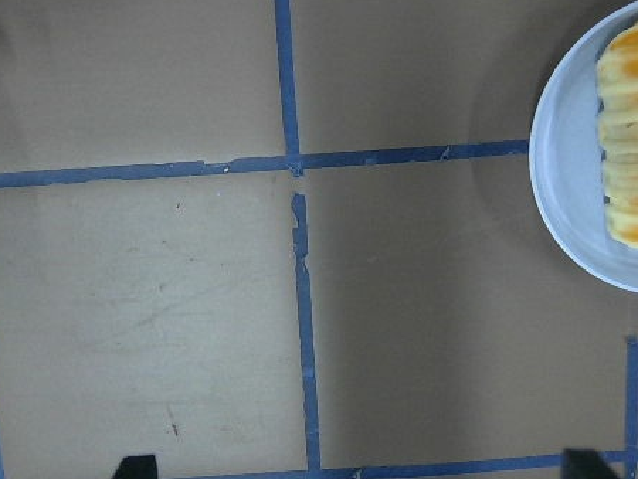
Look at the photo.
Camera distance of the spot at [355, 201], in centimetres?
Around 46.7cm
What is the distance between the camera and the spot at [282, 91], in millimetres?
Around 451mm
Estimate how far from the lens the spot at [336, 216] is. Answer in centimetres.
Around 46.9cm
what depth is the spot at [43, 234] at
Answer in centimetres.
Around 46.5cm
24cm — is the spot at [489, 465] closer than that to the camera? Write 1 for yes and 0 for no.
0
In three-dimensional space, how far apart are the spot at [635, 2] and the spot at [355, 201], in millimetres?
Around 231mm
